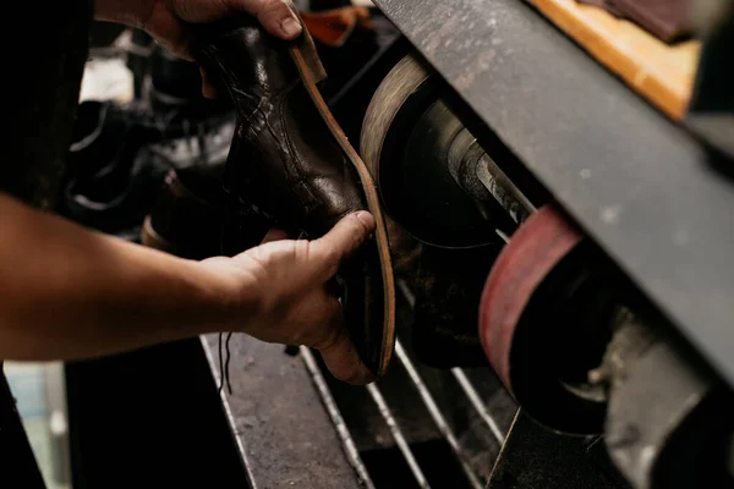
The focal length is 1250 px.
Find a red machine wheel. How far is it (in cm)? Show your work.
Pixel: (519, 283)
Opposite edges: (487, 356), (553, 209)
Span in pixels = sqrt((553 - 487)^2 + (356 - 209)^2) = 161 px
True span: about 10.7 cm
Distance from the camera = focal length * true span / span in pixels = 1250 * 10.7 / 161 = 83.1 cm
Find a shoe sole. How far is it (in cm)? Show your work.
Pixel: (366, 180)
Opposite edges: (305, 28), (385, 371)
Span in pixels = sqrt((385 - 305)^2 + (371 - 28)^2) = 352 px
True span: about 30.3 cm
Distance from the camera = focal length * true span / span in pixels = 1250 * 30.3 / 352 = 107.6 cm
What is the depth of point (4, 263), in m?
0.770
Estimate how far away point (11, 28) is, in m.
0.823
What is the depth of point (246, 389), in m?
1.201
